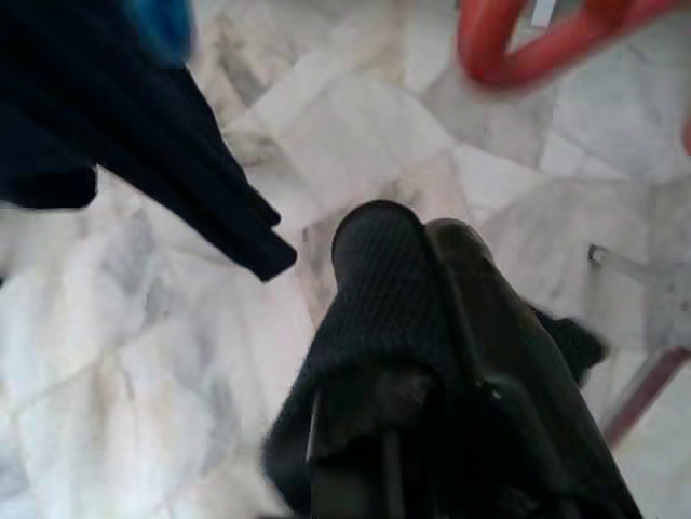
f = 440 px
- How far off is point (339, 494) from point (235, 95) in centimeters?
- That's roughly 102.9 cm.
- Please compare point (419, 69) and point (154, 295) and say which is nearer to the camera.
- Point (154, 295) is closer to the camera.
- How far back from the lens is point (421, 130) in centimeters?
- It's 88.4 cm away.
